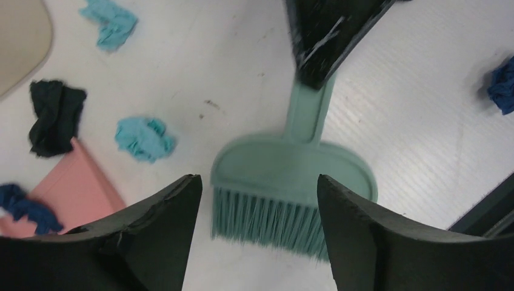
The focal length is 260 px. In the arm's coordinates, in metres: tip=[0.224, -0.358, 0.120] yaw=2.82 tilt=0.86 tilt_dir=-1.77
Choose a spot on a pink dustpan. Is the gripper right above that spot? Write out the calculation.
Pink dustpan: at (79, 182)
Spot straight below the gripper: (278, 169)
Gap right in the image ~ -0.223 m
Gap up in the image ~ -0.017 m
Image right, in the arm's axes = (cos(yaw), sin(yaw)) = (cos(2.82), sin(2.82)) = (-0.949, 0.316)
Image up, in the arm's axes = (-sin(yaw), cos(yaw)) = (-0.316, -0.949)
Move = gap right * image right + gap up * image up = -0.223 * (-0.949, 0.316) + (-0.017) * (-0.316, -0.949) = (0.217, -0.054) m
Target = tip + move = (0.224, -0.358) + (0.217, -0.054) = (0.441, -0.412) m
Length of the move = sqrt(0.217**2 + (-0.054)**2) = 0.224 m
Lined up (within 0.02 m)? 0.224 >= 0.02, so no
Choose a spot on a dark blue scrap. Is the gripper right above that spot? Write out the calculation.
Dark blue scrap: at (24, 206)
Spot straight below the gripper: (278, 169)
Gap right in the image ~ -0.282 m
Gap up in the image ~ -0.043 m
Image right, in the arm's axes = (cos(yaw), sin(yaw)) = (cos(2.82), sin(2.82)) = (-0.949, 0.316)
Image up, in the arm's axes = (-sin(yaw), cos(yaw)) = (-0.316, -0.949)
Move = gap right * image right + gap up * image up = -0.282 * (-0.949, 0.316) + (-0.043) * (-0.316, -0.949) = (0.281, -0.048) m
Target = tip + move = (0.224, -0.358) + (0.281, -0.048) = (0.505, -0.406) m
Length of the move = sqrt(0.281**2 + (-0.048)**2) = 0.285 m
Lined up (within 0.02 m)? 0.285 >= 0.02, so no
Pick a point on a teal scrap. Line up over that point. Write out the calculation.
Teal scrap: at (144, 138)
Spot straight below the gripper: (278, 169)
Gap right in the image ~ -0.128 m
Gap up in the image ~ 0.030 m
Image right, in the arm's axes = (cos(yaw), sin(yaw)) = (cos(2.82), sin(2.82)) = (-0.949, 0.316)
Image up, in the arm's axes = (-sin(yaw), cos(yaw)) = (-0.316, -0.949)
Move = gap right * image right + gap up * image up = -0.128 * (-0.949, 0.316) + 0.030 * (-0.316, -0.949) = (0.112, -0.069) m
Target = tip + move = (0.224, -0.358) + (0.112, -0.069) = (0.336, -0.427) m
Length of the move = sqrt(0.112**2 + (-0.069)**2) = 0.132 m
Lined up before the move (within 0.02 m)? 0.132 >= 0.02, so no
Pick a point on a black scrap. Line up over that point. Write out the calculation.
Black scrap: at (56, 115)
Spot straight below the gripper: (278, 169)
Gap right in the image ~ -0.240 m
Gap up in the image ~ 0.055 m
Image right, in the arm's axes = (cos(yaw), sin(yaw)) = (cos(2.82), sin(2.82)) = (-0.949, 0.316)
Image up, in the arm's axes = (-sin(yaw), cos(yaw)) = (-0.316, -0.949)
Move = gap right * image right + gap up * image up = -0.240 * (-0.949, 0.316) + 0.055 * (-0.316, -0.949) = (0.210, -0.128) m
Target = tip + move = (0.224, -0.358) + (0.210, -0.128) = (0.434, -0.486) m
Length of the move = sqrt(0.210**2 + (-0.128)**2) = 0.246 m
Lined up before the move (within 0.02 m)? 0.246 >= 0.02, so no
